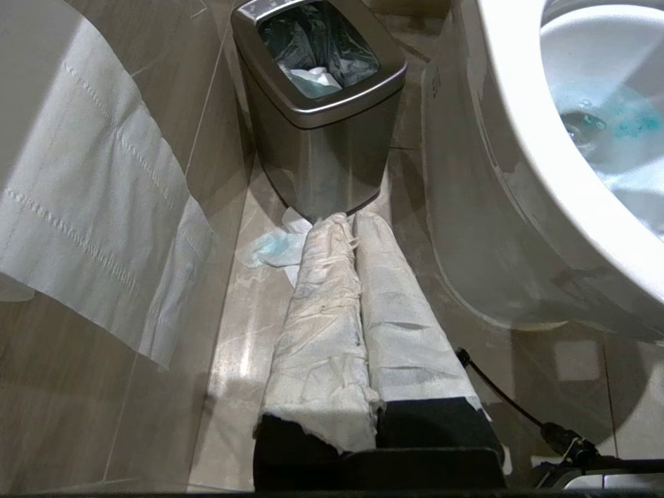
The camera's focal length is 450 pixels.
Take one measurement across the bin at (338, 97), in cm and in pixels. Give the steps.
True size ≈ 22.2 cm
Edges: (251, 115), (403, 84)
Apparent size = √((403 - 251)² + (115 - 84)²) = 155 px
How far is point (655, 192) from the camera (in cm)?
52.5
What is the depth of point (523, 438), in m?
0.673
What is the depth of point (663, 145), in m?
0.545
